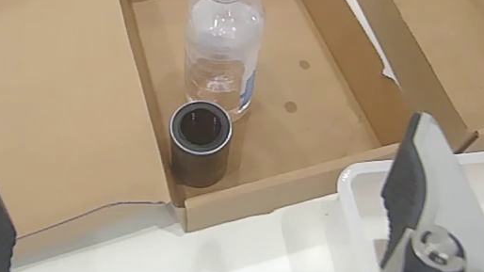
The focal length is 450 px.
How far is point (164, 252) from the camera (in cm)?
38.2
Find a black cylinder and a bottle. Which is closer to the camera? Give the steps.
Black cylinder: at (201, 129), depth ≈ 38.3 cm
Bottle: at (226, 19), depth ≈ 33.2 cm
Comparison: 33.2 < 38.3
Closer: bottle
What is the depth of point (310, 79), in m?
0.475
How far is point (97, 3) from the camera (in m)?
0.459
